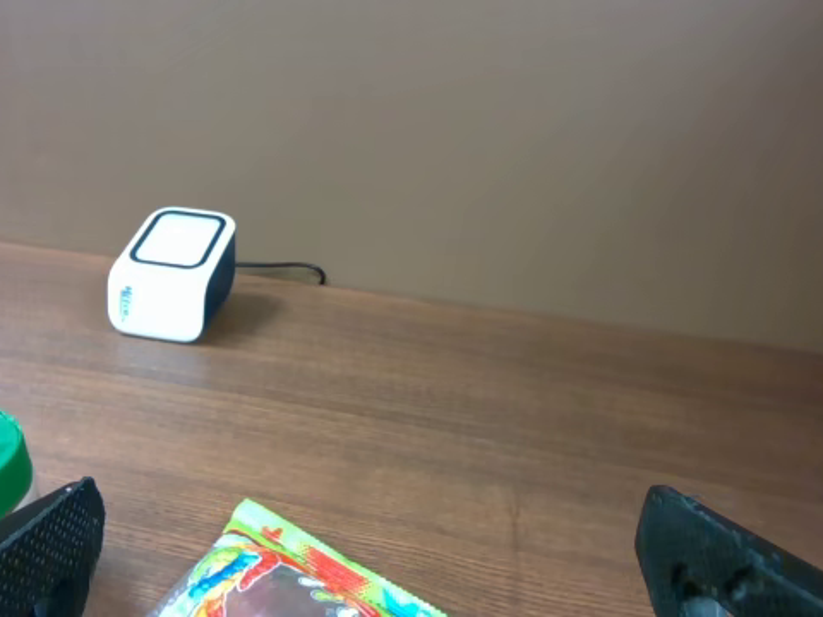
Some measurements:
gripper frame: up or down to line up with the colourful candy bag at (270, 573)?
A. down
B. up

A. down

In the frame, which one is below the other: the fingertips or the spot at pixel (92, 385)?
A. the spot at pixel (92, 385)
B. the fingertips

B. the fingertips

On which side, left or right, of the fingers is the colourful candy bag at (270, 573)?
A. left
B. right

A. left

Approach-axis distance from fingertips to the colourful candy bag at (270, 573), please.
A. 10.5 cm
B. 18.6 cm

A. 10.5 cm

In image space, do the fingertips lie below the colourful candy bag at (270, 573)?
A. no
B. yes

A. no

